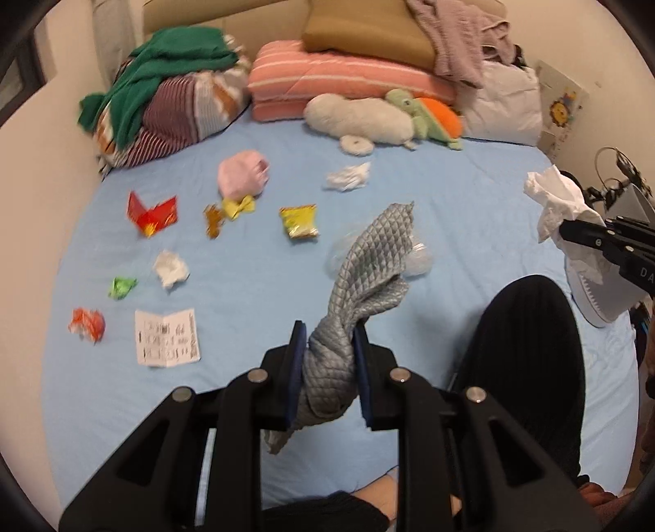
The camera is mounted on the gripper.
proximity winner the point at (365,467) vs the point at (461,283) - the point at (365,467)
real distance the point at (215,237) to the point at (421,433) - 46.5 cm
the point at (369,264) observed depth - 11.7 cm
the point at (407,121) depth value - 54.4 cm
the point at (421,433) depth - 4.9 cm
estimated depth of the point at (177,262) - 38.2 cm
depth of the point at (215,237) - 43.7 cm
